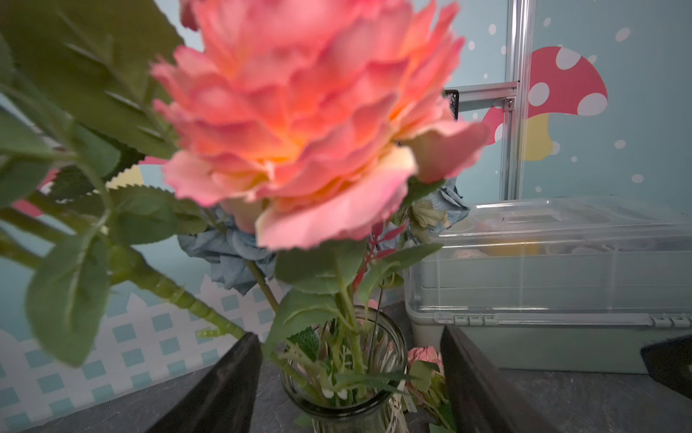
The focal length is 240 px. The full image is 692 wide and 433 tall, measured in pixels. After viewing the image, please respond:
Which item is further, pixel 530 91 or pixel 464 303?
pixel 530 91

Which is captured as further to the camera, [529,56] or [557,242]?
[529,56]

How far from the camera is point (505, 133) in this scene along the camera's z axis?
62.9 cm

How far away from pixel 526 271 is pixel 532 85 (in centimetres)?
47.5

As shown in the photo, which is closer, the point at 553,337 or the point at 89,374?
the point at 553,337

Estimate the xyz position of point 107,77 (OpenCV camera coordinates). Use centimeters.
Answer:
(-7.1, -3.6, 7.0)

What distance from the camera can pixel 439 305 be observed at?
35.8 centimetres

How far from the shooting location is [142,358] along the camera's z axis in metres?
0.46

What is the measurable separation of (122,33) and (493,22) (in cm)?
73.4

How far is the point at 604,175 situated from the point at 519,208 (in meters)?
0.21

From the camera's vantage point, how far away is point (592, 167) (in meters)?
0.50

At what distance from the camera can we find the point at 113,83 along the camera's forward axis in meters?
0.07

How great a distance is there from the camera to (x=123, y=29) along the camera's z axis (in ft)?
0.22

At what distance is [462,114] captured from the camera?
586 mm

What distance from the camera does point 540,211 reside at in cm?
41.5

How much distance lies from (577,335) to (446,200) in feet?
0.98

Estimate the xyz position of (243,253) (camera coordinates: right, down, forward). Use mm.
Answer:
(-50, 19, 115)

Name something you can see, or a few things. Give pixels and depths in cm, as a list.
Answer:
- vase [348, 414]: 15.4 cm
